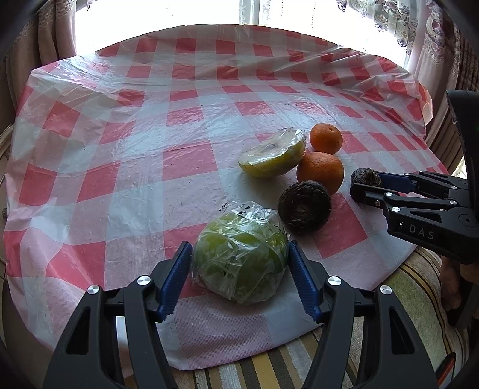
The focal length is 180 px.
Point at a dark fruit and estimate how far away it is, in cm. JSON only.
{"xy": [305, 204], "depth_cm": 12.8}
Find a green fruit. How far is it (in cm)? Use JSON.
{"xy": [281, 151], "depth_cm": 13.7}
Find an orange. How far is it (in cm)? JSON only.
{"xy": [325, 137], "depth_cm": 18.5}
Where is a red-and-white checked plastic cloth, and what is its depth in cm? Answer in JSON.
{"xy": [130, 137], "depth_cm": 22.1}
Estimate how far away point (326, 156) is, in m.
0.144
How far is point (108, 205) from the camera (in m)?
0.148
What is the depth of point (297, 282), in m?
0.092
